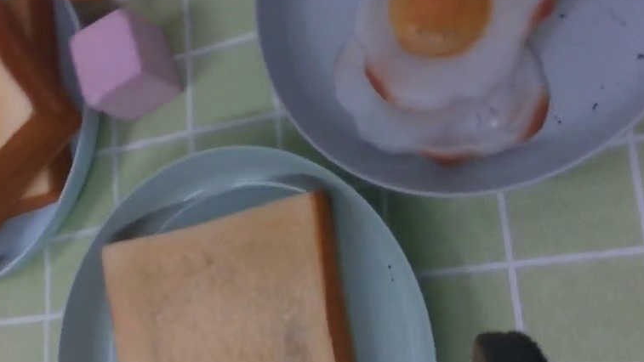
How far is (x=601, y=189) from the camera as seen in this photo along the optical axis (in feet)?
0.94

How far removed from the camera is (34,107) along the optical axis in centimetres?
34.8

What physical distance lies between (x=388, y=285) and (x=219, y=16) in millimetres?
159

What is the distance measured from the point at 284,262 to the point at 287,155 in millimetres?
45

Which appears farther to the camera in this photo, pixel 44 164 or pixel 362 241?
pixel 44 164

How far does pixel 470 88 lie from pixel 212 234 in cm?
12.5

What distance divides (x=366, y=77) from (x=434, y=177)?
54mm

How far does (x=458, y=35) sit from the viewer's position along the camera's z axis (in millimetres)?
301

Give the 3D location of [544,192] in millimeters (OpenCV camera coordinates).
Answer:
(84, 4, 295)

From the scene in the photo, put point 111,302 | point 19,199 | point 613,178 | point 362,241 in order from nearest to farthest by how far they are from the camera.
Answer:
point 613,178, point 362,241, point 111,302, point 19,199

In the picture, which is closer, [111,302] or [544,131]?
[544,131]

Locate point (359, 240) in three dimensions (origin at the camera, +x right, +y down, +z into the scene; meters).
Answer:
(0.016, 0.025, 0.320)

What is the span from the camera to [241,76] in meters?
0.36

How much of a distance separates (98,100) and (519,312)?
209 millimetres

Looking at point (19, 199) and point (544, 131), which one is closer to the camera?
point (544, 131)

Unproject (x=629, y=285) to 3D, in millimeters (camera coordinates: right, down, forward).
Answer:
(108, 37, 276)

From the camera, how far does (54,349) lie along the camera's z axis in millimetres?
389

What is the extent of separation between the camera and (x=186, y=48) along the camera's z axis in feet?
1.26

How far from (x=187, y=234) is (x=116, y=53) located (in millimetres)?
91

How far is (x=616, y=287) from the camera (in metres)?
0.28

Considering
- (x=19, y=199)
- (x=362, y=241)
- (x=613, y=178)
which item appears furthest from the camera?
(x=19, y=199)

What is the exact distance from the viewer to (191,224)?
359 mm

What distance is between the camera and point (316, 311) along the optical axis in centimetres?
30.6
